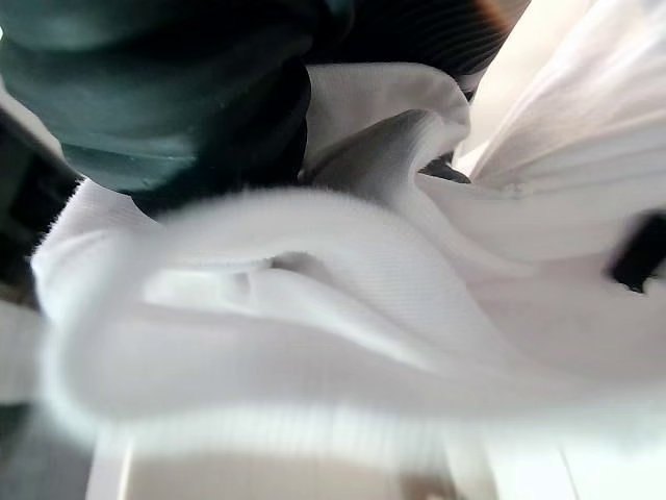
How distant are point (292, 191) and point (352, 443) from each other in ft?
0.24

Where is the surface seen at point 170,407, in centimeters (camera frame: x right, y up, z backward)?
(-3.3, -3.3, -7.5)

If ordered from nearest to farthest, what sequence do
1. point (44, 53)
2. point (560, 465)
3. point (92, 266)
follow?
point (44, 53) → point (92, 266) → point (560, 465)

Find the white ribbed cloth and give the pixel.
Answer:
(343, 311)

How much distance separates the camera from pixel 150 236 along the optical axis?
0.205 feet

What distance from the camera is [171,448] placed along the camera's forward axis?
9.8 centimetres

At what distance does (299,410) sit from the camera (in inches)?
3.15

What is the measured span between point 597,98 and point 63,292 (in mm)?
137

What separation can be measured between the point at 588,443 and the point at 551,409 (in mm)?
16

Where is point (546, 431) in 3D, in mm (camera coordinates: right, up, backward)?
(61, -45, -88)

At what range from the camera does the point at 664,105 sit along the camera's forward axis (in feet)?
0.28

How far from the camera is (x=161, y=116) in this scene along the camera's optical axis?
4.2 cm

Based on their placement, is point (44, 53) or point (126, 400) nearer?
point (44, 53)

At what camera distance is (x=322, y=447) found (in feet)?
0.32

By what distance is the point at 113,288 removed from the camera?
6.7 cm

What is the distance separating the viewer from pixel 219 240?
0.06 meters
